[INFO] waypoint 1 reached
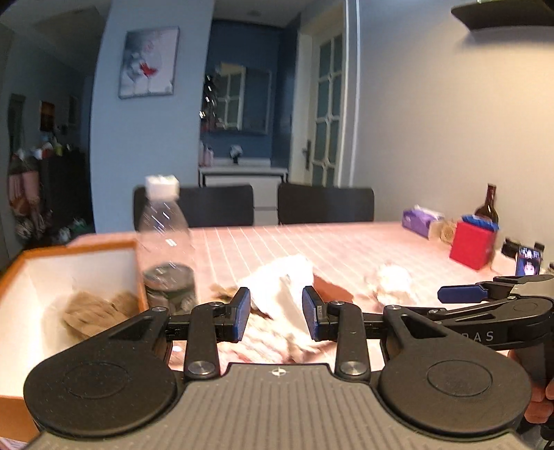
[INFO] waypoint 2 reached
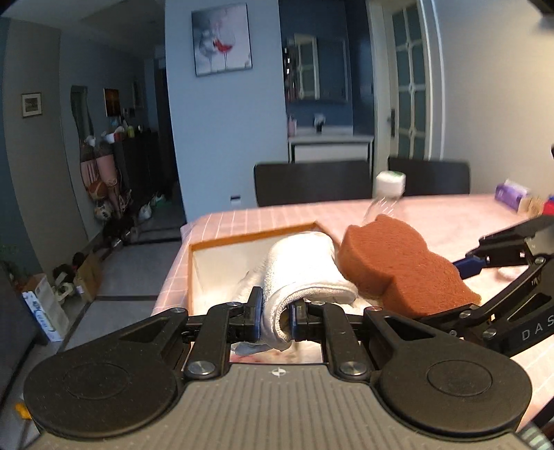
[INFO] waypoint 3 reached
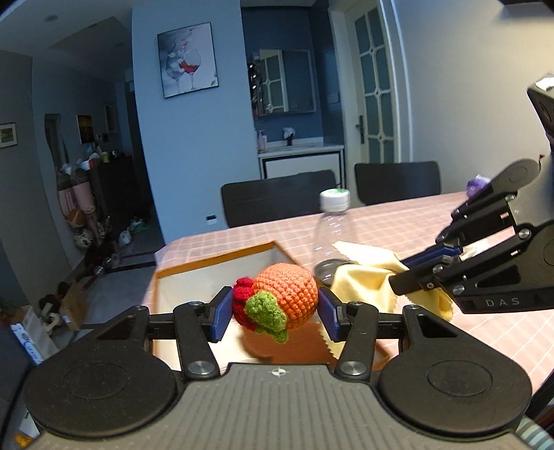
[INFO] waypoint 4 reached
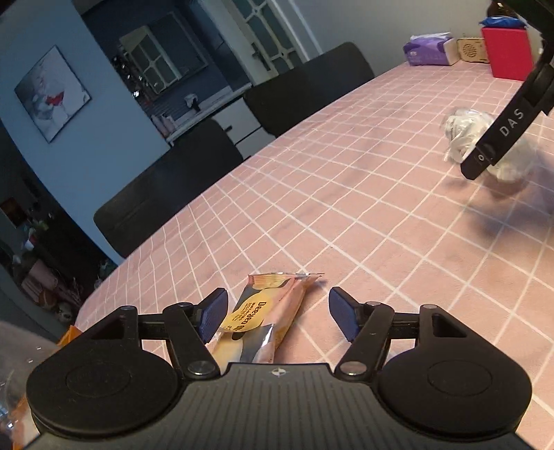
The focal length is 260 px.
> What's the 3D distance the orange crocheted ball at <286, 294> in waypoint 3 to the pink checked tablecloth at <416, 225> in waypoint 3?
0.68m.
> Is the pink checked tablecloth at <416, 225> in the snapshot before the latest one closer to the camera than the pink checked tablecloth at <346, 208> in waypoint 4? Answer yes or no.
No.
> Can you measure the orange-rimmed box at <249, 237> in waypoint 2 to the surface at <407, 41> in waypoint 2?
1.98m.
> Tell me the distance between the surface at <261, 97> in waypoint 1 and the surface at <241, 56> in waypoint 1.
0.51m.
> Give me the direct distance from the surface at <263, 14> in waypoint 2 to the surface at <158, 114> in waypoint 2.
2.41m.
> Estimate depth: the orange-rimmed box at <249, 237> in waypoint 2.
0.41m.
